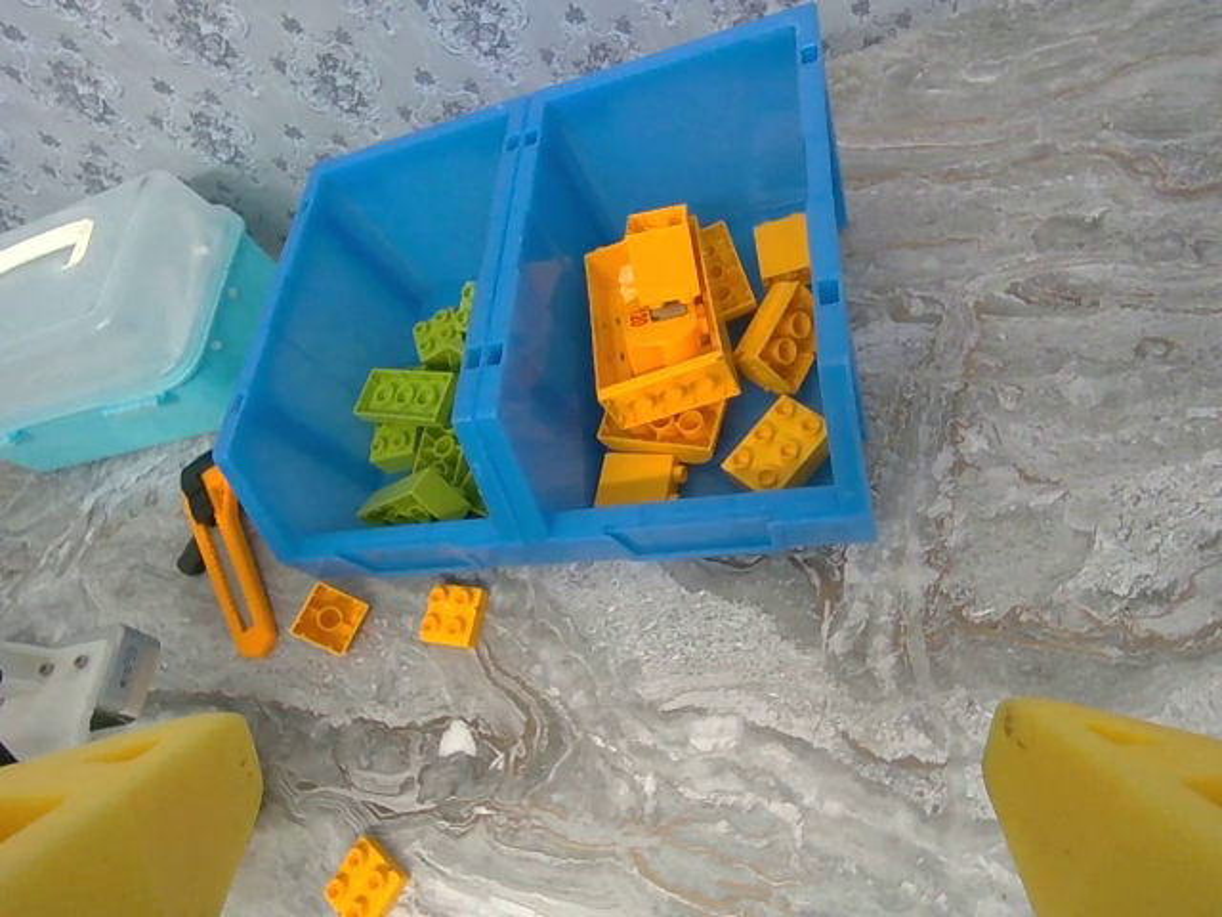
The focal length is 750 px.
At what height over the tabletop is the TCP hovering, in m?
I'd estimate 0.248 m.
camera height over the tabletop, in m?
The camera is at 0.340 m.
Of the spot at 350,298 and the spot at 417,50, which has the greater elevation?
The spot at 417,50 is higher.
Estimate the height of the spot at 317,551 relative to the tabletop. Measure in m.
Its height is 0.055 m.
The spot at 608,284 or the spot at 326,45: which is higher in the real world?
It's the spot at 326,45.
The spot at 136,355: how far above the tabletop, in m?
Its height is 0.093 m.
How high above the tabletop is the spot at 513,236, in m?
Its height is 0.113 m.
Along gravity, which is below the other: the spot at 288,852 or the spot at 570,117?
It's the spot at 288,852.
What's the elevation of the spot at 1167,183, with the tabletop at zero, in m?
Its height is 0.000 m.
